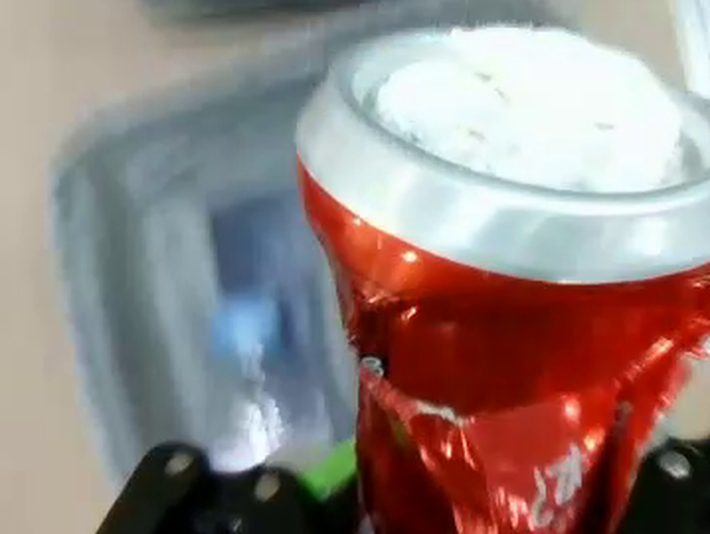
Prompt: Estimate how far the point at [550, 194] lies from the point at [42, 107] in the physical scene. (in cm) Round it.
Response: Approximately 37 centimetres.

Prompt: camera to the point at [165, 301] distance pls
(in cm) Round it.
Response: It's about 35 centimetres away.

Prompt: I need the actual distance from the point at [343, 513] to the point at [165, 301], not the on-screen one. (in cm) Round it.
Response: 25 centimetres or so.

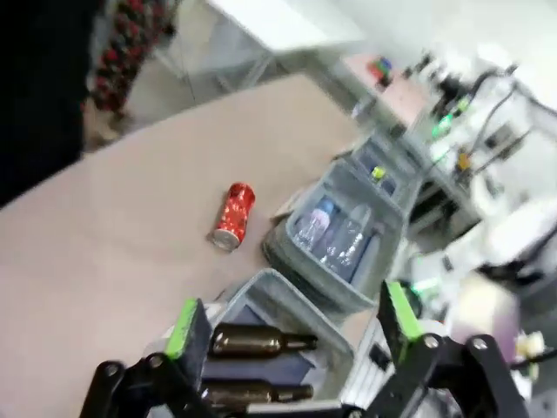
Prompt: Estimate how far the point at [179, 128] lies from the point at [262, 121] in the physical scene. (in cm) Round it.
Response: Approximately 24 centimetres.

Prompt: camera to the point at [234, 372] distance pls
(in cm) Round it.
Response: It's about 43 centimetres away.

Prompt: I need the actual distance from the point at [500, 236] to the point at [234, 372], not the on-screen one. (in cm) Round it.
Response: 73 centimetres or so.

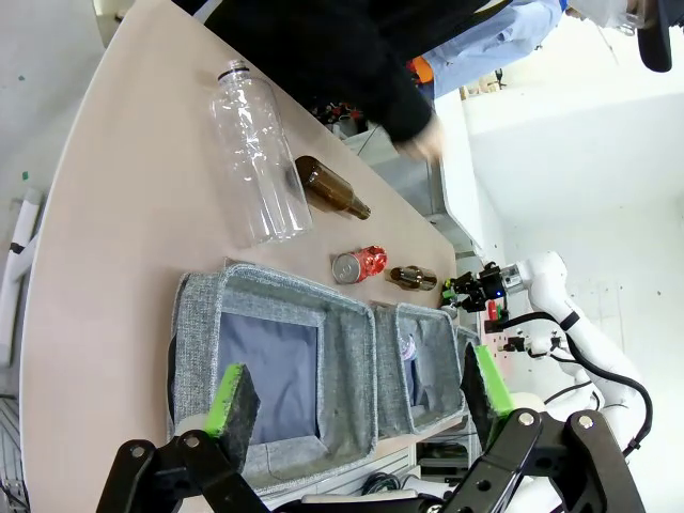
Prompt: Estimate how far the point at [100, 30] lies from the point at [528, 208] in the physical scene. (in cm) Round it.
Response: Approximately 321 centimetres.

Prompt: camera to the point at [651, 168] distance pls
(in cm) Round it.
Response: It's about 220 centimetres away.

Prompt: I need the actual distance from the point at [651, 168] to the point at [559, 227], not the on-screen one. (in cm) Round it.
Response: 114 centimetres or so.

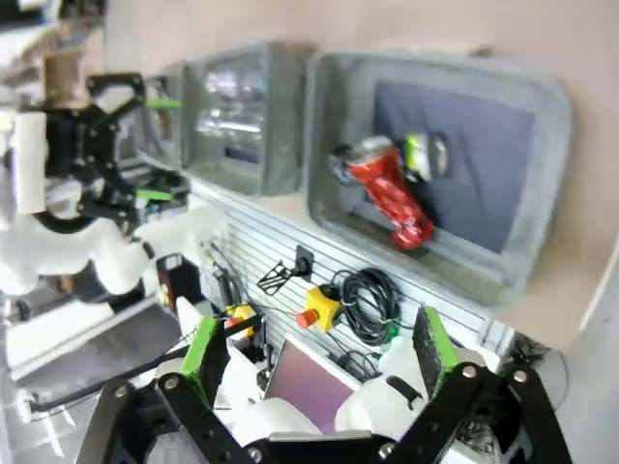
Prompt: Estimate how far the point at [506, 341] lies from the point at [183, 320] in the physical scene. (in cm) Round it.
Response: Approximately 114 centimetres.

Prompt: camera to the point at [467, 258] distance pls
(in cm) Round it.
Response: It's about 39 centimetres away.

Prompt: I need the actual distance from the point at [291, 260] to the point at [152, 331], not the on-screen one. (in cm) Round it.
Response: 356 centimetres or so.

